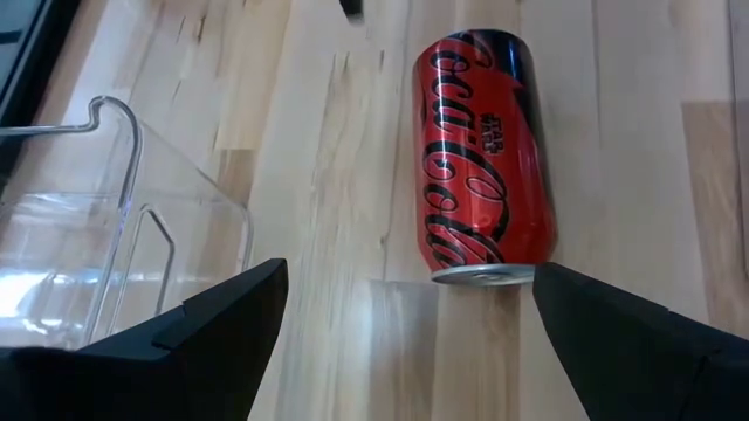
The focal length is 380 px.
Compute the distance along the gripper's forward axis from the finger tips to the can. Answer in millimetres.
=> 66 mm more.
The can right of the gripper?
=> Yes.
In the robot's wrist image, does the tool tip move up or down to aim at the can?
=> Camera frame says up.
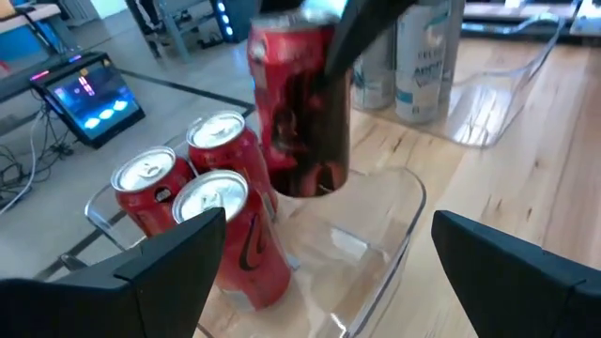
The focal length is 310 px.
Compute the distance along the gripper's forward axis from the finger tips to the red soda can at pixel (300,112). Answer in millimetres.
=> 81 mm more.
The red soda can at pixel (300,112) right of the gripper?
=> No.
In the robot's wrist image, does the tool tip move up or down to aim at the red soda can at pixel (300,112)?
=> Camera frame says up.
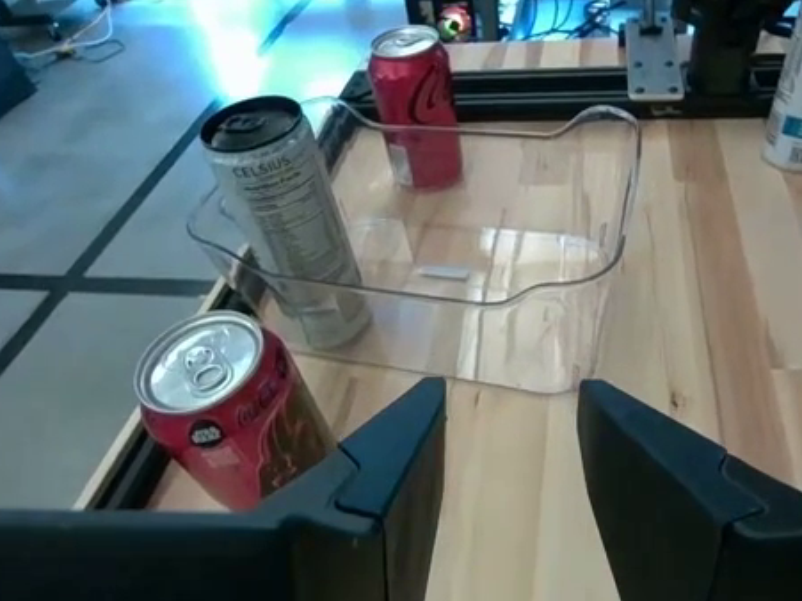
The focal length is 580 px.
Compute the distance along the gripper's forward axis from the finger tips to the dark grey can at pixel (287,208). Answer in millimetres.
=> 215 mm more.
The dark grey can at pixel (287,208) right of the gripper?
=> No.
